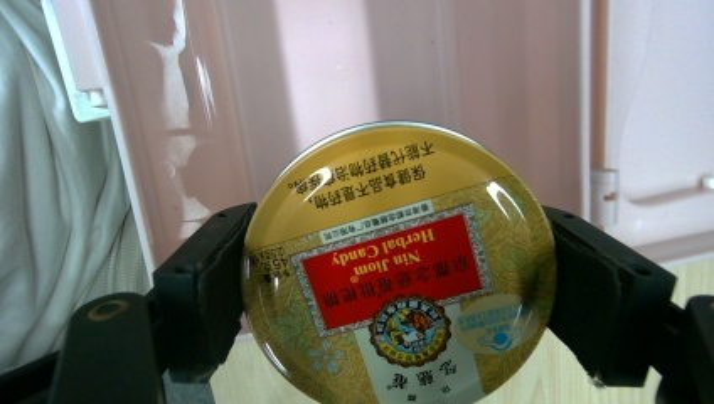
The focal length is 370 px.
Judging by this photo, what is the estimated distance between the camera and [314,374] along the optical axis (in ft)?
0.245

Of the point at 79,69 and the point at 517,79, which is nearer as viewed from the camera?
the point at 79,69

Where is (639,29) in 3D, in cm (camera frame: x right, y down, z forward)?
(11.2, -6.8, 14.5)

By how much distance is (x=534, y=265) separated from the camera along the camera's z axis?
0.229ft

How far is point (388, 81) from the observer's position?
23.9 cm

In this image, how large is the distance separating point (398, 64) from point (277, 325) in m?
0.204

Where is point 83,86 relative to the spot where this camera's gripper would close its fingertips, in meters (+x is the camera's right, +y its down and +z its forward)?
(-0.095, -0.043, 0.003)

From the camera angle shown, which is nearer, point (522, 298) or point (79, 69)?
point (522, 298)

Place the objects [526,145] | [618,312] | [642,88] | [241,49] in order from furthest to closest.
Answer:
[526,145], [241,49], [642,88], [618,312]

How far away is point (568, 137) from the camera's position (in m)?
0.251

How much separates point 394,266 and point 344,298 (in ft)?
0.038

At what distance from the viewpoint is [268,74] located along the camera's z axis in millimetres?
235

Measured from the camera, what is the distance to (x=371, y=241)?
6.8 centimetres

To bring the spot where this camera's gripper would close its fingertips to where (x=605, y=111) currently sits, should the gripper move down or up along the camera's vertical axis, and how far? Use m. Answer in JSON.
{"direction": "up", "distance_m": 0.039}

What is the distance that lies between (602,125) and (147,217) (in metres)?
0.163

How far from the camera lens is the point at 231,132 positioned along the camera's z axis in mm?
240

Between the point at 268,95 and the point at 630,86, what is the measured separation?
19.2cm

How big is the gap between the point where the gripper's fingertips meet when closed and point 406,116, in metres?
0.148

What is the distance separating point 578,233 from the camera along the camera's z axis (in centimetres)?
7.3

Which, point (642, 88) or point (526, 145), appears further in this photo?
point (526, 145)

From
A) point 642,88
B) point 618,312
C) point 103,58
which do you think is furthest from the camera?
point 642,88

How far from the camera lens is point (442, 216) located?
6.7 cm

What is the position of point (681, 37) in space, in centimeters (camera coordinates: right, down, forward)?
(13.6, -6.8, 15.2)

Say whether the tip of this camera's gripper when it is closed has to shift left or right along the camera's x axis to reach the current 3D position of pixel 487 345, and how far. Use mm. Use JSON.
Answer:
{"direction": "right", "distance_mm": 17}

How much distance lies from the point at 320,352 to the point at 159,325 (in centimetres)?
3.0

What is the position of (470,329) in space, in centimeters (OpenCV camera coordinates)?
(2.3, 2.5, 7.2)

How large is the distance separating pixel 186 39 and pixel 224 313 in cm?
21.5
